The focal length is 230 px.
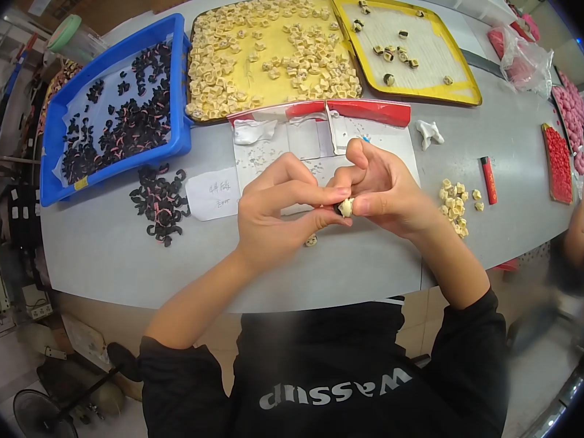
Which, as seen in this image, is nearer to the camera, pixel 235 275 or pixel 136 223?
pixel 235 275

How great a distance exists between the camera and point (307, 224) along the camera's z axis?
18.5 centimetres

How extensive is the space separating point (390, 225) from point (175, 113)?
27.2 cm

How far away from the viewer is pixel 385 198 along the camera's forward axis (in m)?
0.166

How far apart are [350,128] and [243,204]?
0.181 metres

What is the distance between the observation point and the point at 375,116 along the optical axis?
9.89 inches

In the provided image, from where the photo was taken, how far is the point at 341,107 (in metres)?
0.241

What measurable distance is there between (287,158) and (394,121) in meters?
0.183

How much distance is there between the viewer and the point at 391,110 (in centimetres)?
24.3

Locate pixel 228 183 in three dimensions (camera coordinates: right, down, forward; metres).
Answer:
(-0.080, -0.045, 0.273)

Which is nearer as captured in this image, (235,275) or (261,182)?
(261,182)

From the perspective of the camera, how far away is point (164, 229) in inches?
10.67

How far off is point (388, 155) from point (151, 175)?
29.8 cm

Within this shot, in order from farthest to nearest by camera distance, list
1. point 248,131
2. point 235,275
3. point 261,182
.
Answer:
1. point 248,131
2. point 235,275
3. point 261,182

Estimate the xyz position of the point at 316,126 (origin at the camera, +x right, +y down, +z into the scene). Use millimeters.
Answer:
(31, -115, 264)

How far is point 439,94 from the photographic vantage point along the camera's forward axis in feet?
0.832

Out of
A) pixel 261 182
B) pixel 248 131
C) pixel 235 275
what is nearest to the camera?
pixel 261 182

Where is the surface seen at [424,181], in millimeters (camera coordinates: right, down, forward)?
(184, -51, 271)

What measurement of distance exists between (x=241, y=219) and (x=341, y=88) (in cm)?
21.3

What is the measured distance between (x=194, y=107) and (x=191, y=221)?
6.02 inches

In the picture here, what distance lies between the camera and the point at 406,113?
0.805 feet

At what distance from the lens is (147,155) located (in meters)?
0.210

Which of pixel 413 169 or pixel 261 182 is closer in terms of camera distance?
pixel 261 182
